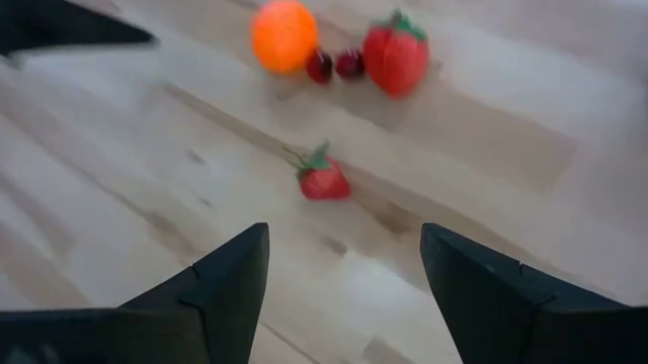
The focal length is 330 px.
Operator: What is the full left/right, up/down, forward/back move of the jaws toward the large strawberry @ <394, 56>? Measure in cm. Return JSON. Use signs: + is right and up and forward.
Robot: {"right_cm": 3.4, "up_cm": 5.6, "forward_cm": 12.4}
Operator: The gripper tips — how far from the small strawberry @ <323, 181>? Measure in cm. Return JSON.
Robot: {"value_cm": 11.5}
